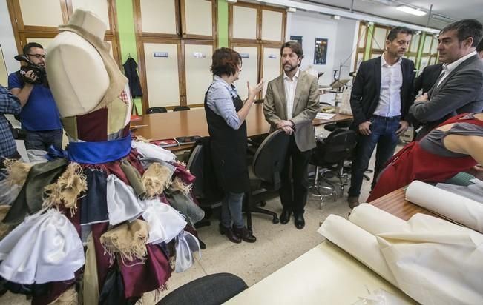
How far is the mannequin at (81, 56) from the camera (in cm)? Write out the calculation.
Edge pixels: (76, 10), (82, 114)
True size ≈ 31.8 cm
Size in the image = √((82 − 76)² + (114 − 10)²) = 104 px
Focal length ≈ 260 px
Distance from the camera = focal length × true size ÷ size in the image = 260 × 31.8 ÷ 104 = 79.5 cm
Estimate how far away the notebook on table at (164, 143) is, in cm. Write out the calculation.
Edge pixels: (151, 143), (177, 140)
True size ≈ 20.9 cm
Size in the image = √((177 − 151)² + (143 − 140)²) = 26 px
Distance from the camera = focal length × true size ÷ size in the image = 260 × 20.9 ÷ 26 = 209.0 cm
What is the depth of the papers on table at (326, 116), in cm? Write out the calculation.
Edge pixels: (316, 115), (334, 116)
True size ≈ 22.3 cm
Size in the image = √((334 − 316)² + (116 − 115)²) = 18 px
Distance from the camera = focal length × true size ÷ size in the image = 260 × 22.3 ÷ 18 = 322.1 cm
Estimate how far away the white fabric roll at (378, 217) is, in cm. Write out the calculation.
Edge pixels: (355, 207), (404, 230)
True size ≈ 19.6 cm
Size in the image = √((404 − 355)² + (230 − 207)²) = 54 px
Distance from the camera = focal length × true size ÷ size in the image = 260 × 19.6 ÷ 54 = 94.4 cm
